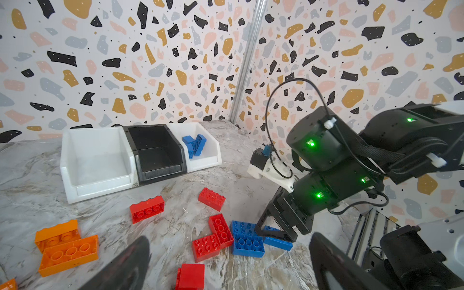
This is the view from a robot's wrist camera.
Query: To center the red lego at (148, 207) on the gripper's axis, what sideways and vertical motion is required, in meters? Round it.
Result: left: 0.17 m, down: 0.16 m
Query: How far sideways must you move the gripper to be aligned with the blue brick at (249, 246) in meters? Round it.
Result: right: 0.04 m
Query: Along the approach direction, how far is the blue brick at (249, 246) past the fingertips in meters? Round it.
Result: about 0.16 m
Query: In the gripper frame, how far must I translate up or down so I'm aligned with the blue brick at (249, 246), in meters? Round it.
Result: down: 0.22 m
